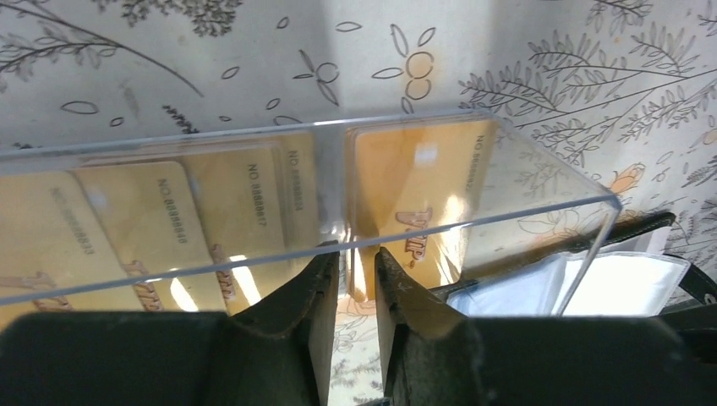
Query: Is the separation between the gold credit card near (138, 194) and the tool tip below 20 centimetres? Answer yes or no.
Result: Yes.
